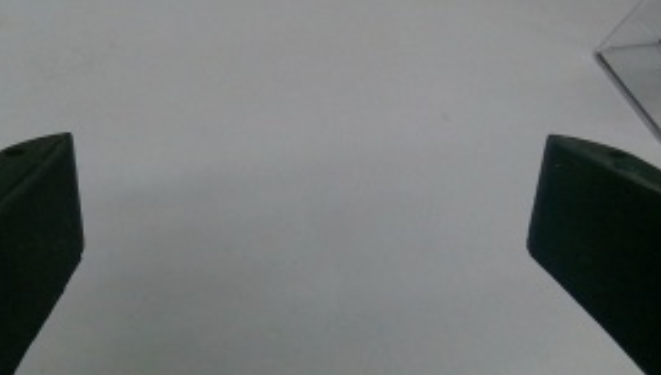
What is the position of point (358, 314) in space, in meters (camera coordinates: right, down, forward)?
(0.008, 0.040, 0.172)

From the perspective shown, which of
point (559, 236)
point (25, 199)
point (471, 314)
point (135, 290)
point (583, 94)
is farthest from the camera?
point (583, 94)

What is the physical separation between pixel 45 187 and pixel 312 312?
107mm

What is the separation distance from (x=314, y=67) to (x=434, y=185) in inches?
2.68

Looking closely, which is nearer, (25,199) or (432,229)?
(25,199)

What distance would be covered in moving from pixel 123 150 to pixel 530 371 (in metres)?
0.151

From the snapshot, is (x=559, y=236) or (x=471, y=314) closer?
(x=559, y=236)

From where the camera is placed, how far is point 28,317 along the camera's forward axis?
0.074 metres

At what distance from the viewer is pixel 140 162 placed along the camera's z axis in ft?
0.584

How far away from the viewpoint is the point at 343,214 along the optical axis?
189 millimetres

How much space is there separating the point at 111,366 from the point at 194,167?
0.069m

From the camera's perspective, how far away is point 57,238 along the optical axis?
0.081 metres

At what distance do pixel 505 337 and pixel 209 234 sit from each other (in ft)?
0.333

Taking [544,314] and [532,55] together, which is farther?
[532,55]

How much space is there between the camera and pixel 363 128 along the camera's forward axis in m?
0.210

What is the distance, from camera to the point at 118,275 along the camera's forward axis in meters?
0.158

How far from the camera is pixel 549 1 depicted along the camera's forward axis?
28.1 centimetres

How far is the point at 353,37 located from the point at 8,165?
18.0 centimetres

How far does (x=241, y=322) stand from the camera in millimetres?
162

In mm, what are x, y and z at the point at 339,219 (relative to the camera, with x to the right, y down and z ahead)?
(2, 11, 187)

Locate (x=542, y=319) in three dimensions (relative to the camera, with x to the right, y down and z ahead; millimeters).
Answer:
(70, 44, 188)

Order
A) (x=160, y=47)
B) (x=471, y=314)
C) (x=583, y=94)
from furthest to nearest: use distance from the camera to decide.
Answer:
(x=583, y=94) → (x=160, y=47) → (x=471, y=314)

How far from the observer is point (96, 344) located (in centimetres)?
14.7
